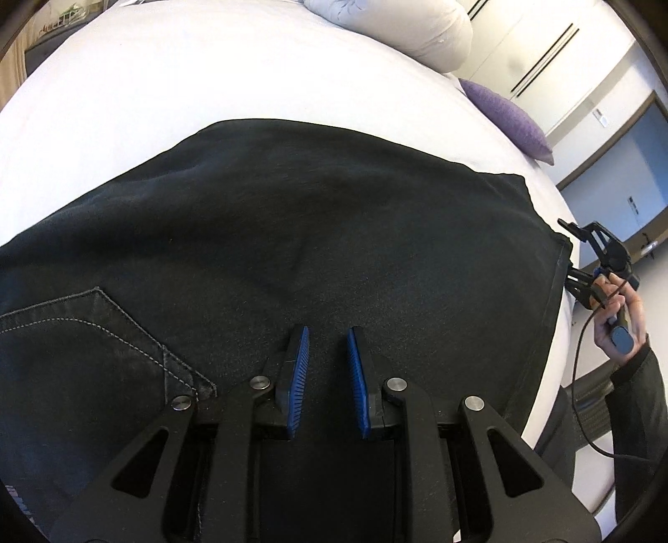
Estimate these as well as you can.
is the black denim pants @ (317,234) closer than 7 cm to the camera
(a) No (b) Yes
a
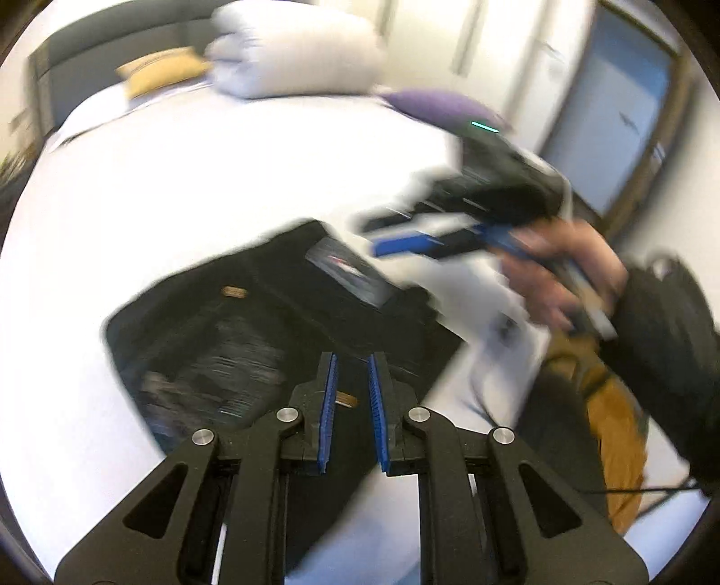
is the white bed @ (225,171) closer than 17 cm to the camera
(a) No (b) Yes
a
